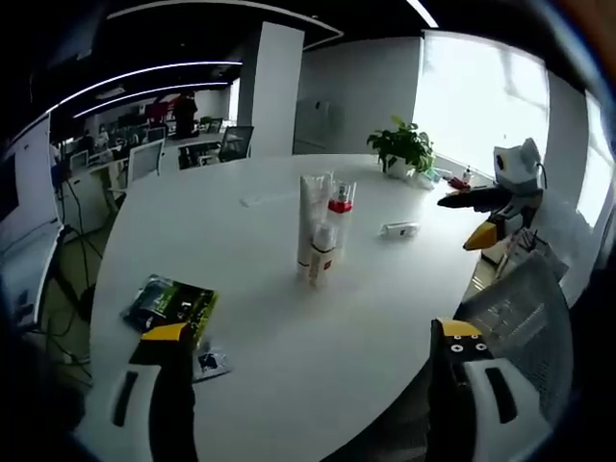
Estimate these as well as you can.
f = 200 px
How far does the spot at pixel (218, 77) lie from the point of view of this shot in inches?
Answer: 136.0
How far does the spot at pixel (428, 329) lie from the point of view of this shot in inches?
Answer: 10.3
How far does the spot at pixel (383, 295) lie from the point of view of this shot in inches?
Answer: 13.0
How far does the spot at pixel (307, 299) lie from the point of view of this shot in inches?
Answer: 12.2
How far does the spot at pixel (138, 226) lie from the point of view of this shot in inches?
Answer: 16.7
